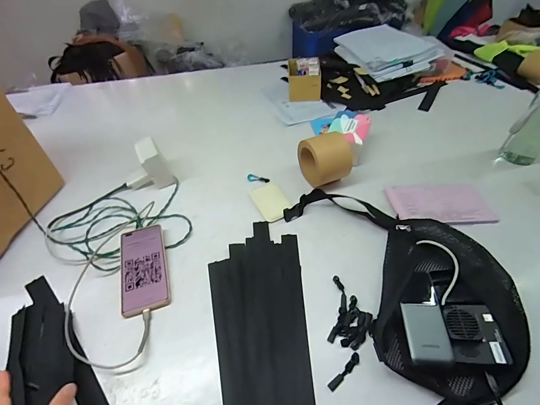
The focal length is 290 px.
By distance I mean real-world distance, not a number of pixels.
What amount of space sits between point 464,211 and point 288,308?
0.398 metres

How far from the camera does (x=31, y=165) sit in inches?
23.11

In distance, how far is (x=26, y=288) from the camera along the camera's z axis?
496 mm

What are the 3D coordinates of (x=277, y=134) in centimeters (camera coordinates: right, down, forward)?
(2.2, -18.4, 78.3)

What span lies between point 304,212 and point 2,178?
56.7 cm

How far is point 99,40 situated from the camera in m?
1.691

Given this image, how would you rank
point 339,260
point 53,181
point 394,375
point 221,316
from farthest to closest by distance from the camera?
point 53,181 → point 339,260 → point 221,316 → point 394,375

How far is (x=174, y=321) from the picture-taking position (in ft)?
1.489

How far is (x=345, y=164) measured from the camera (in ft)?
1.927

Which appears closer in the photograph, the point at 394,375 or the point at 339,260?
the point at 394,375

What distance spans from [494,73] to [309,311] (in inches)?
40.00

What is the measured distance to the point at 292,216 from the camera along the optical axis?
1.904ft

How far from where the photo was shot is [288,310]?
1.493ft

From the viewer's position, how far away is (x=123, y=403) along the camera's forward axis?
379 millimetres

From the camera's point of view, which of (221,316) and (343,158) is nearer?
(221,316)

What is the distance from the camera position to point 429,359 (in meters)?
0.362

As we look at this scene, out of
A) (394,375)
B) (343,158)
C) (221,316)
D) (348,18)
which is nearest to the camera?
(394,375)

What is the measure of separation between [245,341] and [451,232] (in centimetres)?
39.3

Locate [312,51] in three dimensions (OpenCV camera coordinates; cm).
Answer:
(26.8, -94.4, 180.2)

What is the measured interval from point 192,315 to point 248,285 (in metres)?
0.100

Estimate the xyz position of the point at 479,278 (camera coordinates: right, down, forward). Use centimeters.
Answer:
(31.6, 11.5, 43.5)

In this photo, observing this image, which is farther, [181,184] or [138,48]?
[138,48]

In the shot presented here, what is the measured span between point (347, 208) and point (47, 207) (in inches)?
25.02
